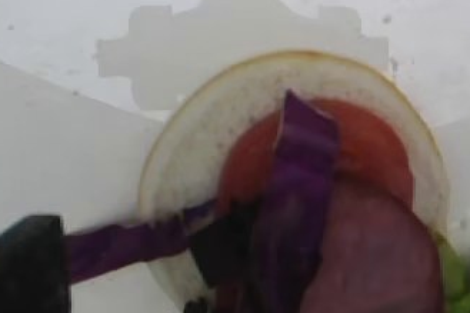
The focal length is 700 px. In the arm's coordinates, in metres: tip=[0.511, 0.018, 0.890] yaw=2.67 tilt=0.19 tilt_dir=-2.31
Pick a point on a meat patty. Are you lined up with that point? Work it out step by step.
Meat patty: pixel (370, 283)
Where the gripper would land: (267, 155)
Error right in the picture ≈ 0.028 m
Error up in the picture ≈ -0.036 m
Picture right, in the arm's axes = (cos(yaw), sin(yaw)) = (cos(2.67), sin(2.67)) = (-0.891, 0.454)
Picture up, in the arm's axes = (-sin(yaw), cos(yaw)) = (-0.454, -0.891)
Move = error right * picture right + error up * picture up = 0.028 * (-0.891, 0.454) + (-0.036) * (-0.454, -0.891) = (-0.009, 0.045) m
Target = tip + move = (0.511, 0.018) + (-0.009, 0.045) = (0.502, 0.063) m
Distance to move = sqrt((-0.009)^2 + 0.045^2) = 0.046 m
Lined up (within 0.02 m)? 0.046 >= 0.02, so no
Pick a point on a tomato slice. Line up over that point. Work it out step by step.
Tomato slice: pixel (372, 145)
Where the gripper would land: (267, 155)
Error right in the picture ≈ 0.030 m
Error up in the picture ≈ 0.000 m
Picture right, in the arm's axes = (cos(yaw), sin(yaw)) = (cos(2.67), sin(2.67)) = (-0.891, 0.454)
Picture up, in the arm's axes = (-sin(yaw), cos(yaw)) = (-0.454, -0.891)
Move = error right * picture right + error up * picture up = 0.030 * (-0.891, 0.454) + 0.000 * (-0.454, -0.891) = (-0.027, 0.014) m
Target = tip + move = (0.511, 0.018) + (-0.027, 0.014) = (0.484, 0.032) m
Distance to move = sqrt((-0.027)^2 + 0.014^2) = 0.030 m
Lined up to begin with (within 0.02 m)? 0.030 >= 0.02, so no
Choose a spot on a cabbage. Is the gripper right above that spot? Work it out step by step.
Cabbage: pixel (263, 267)
Where the gripper would land: (267, 155)
Error right in the picture ≈ -0.001 m
Error up in the picture ≈ -0.026 m
Picture right, in the arm's axes = (cos(yaw), sin(yaw)) = (cos(2.67), sin(2.67)) = (-0.891, 0.454)
Picture up, in the arm's axes = (-sin(yaw), cos(yaw)) = (-0.454, -0.891)
Move = error right * picture right + error up * picture up = -0.001 * (-0.891, 0.454) + (-0.026) * (-0.454, -0.891) = (0.013, 0.023) m
Target = tip + move = (0.511, 0.018) + (0.013, 0.023) = (0.524, 0.041) m
Distance to move = sqrt(0.013^2 + 0.023^2) = 0.026 m
Lined up (within 0.02 m)? 0.026 >= 0.02, so no
